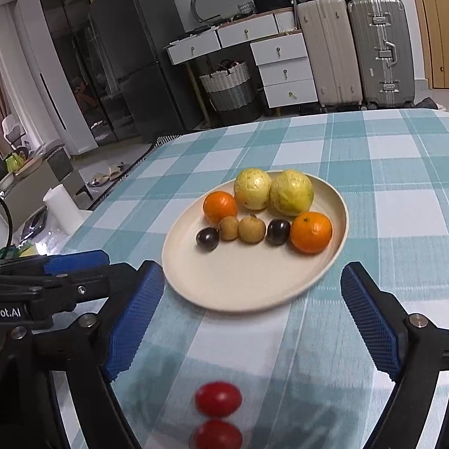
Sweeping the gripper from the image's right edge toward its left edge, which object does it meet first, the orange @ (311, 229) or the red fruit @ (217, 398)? the orange
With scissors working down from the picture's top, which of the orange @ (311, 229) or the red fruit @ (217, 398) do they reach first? the orange
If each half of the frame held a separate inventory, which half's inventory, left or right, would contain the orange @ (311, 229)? right
